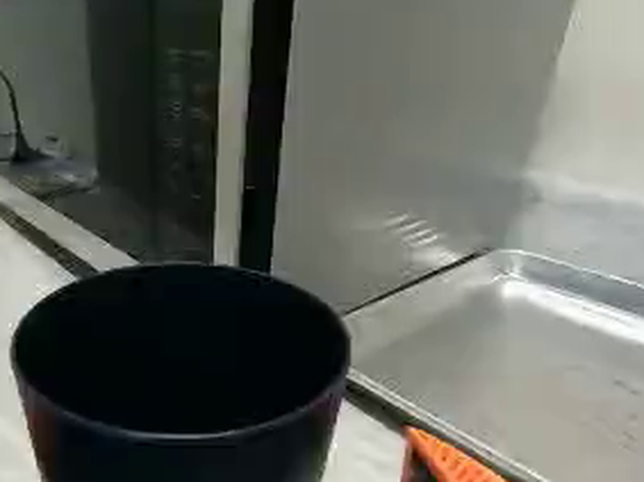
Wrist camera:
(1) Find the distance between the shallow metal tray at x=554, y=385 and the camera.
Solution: 441 millimeters
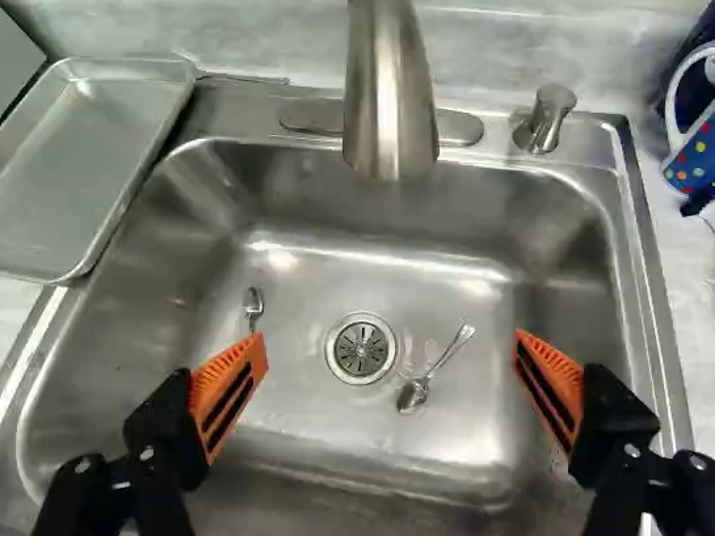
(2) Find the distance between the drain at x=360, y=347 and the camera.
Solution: 510 millimeters
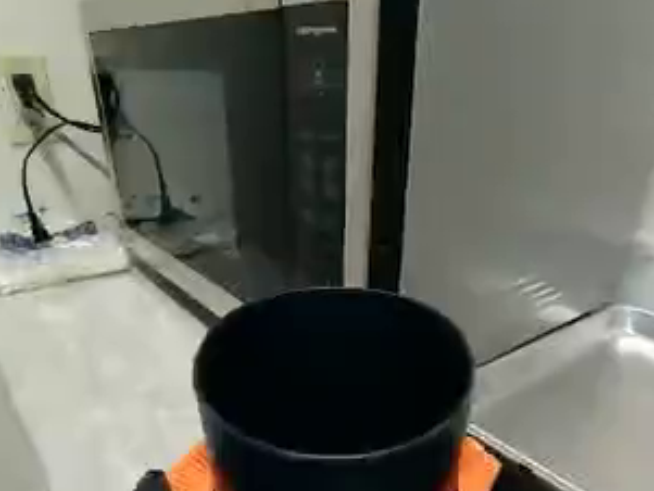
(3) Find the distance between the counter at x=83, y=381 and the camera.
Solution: 470 millimeters
